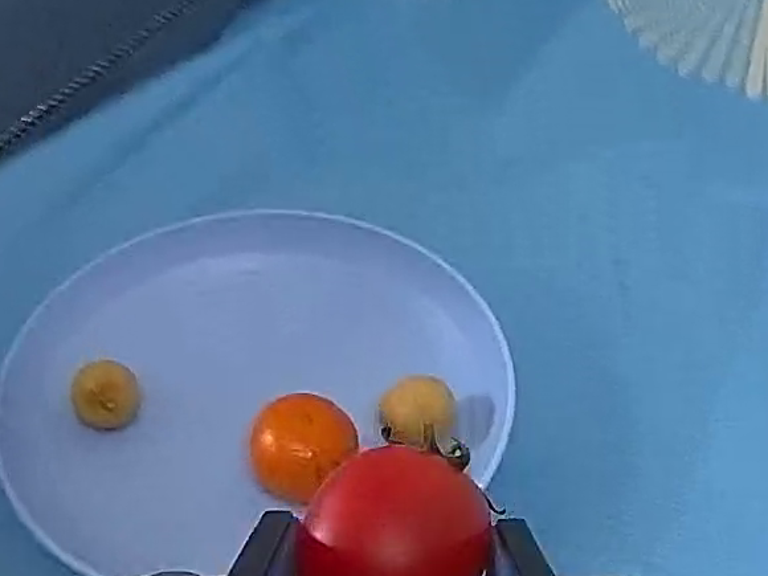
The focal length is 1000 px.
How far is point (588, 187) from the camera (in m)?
0.468
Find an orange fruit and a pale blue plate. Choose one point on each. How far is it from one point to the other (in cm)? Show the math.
Orange fruit: at (299, 440), depth ≈ 32.7 cm
Pale blue plate: at (273, 269), depth ≈ 41.6 cm
Difference in the image plane ≈ 6.3 cm
Depth difference = 41.6 - 32.7 = 8.9 cm
Straight-line distance = √(difference in the image plane² + depth difference²) = √(6.3² + 8.9²) = 10.9 cm
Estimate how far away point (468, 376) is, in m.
0.369
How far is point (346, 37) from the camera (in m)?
0.564
